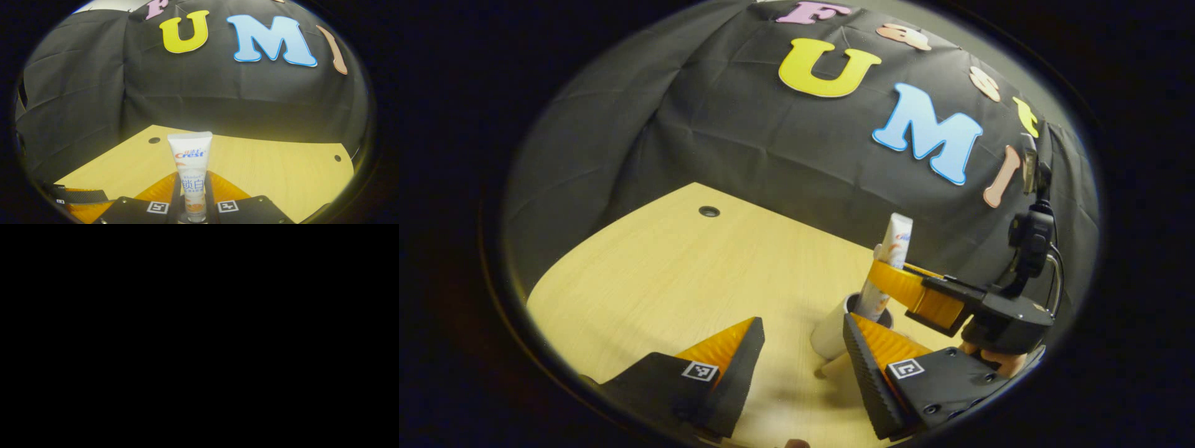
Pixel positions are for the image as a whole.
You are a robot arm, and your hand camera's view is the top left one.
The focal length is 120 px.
Question: The toothpaste tube near column 192, row 166 is how far from the camera in centimeters?
Answer: about 10.5 centimeters

Question: Tell me whether the spot at column 246, row 116 is closer to the camera than the spot at column 258, row 146.
Answer: nope

Question: Please report the distance between the lens and the spot at column 141, row 49. Answer in centimeters.
Answer: about 66.3 centimeters

Question: How long would a straight line from the spot at column 246, row 116 to the toothpaste tube near column 192, row 166 be in centimeters?
Answer: about 45.6 centimeters

Question: Answer this for the image: the spot at column 246, row 199 closer to the camera than the spot at column 117, row 152?
Answer: yep

Question: Is the spot at column 172, row 60 farther from the camera than the spot at column 285, row 106?
Answer: yep

Question: distance the spot at column 285, row 106 and the spot at column 246, row 199
Answer in centimeters.
Answer: about 47.8 centimeters

Question: Tell me how far it is between the spot at column 172, row 60 and the spot at column 141, row 49. Answer in centimeters.
Answer: about 31.3 centimeters

